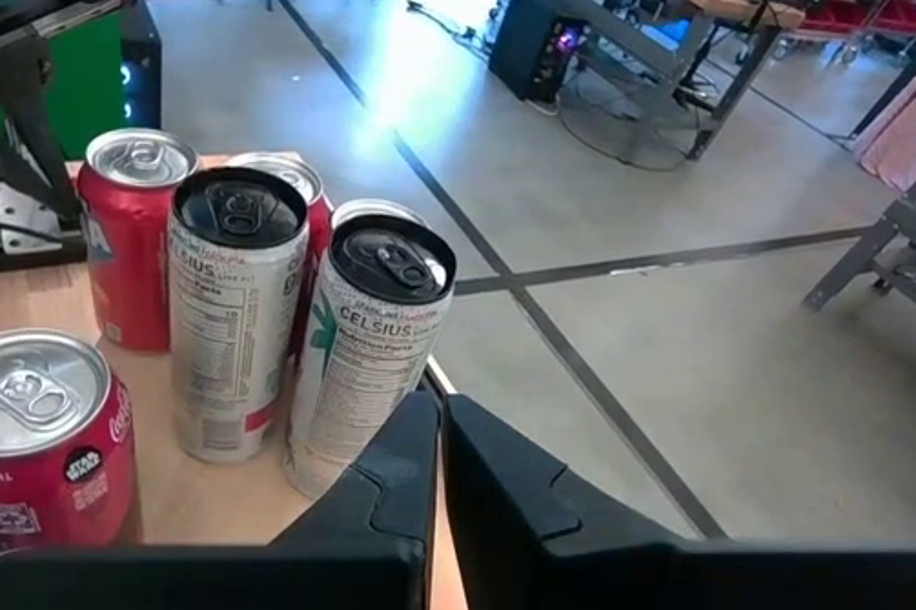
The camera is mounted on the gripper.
**Is the dark-topped can @ column 241, row 210 narrow enough to fit between fingers that open to 2 centimeters? Answer yes or no.**
no

**Horizontal centring check: should the red can @ column 139, row 161 move left or right, with the camera held still?**
right

**Relative to the red can @ column 139, row 161, where is the dark-topped can @ column 241, row 210 along the camera's left/right, up/down and forward/back axes? Give it in centimeters.**
6.8 to the right; 3.7 down; 6.0 back

